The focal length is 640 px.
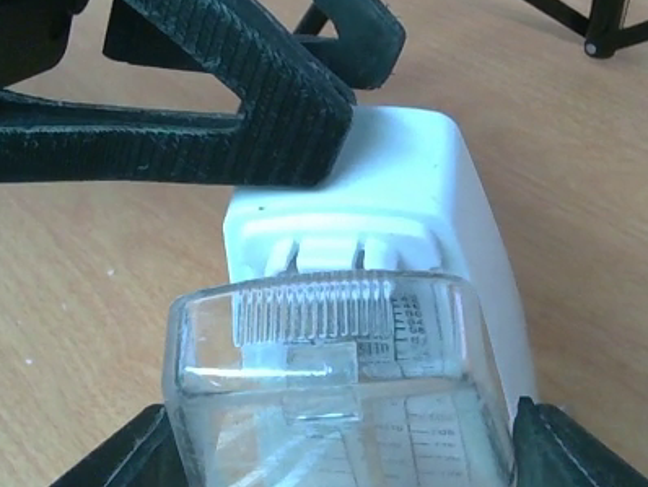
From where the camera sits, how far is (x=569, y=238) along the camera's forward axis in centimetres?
32.3

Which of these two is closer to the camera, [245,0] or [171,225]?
[245,0]

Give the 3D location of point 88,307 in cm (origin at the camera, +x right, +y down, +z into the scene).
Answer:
(-12.6, 3.4, 35.1)

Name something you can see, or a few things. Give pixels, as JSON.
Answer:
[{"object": "clear cover", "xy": [334, 380]}]

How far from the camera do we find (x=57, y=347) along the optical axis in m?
0.339

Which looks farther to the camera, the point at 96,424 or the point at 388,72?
the point at 96,424

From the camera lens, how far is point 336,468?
0.315ft

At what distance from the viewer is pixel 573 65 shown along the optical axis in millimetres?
401

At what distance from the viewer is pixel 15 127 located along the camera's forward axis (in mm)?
95

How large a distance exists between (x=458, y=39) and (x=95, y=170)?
15.12 inches

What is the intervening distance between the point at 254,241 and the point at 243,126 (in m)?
0.019

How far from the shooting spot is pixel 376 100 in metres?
0.412

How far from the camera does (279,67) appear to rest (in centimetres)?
9.0

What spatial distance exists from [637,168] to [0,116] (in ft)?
1.085

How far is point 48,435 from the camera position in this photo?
0.309 m

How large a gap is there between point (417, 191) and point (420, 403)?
31 mm

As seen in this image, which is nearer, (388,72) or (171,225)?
(388,72)

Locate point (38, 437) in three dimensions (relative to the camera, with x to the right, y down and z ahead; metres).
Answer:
(-0.134, 0.091, 0.309)
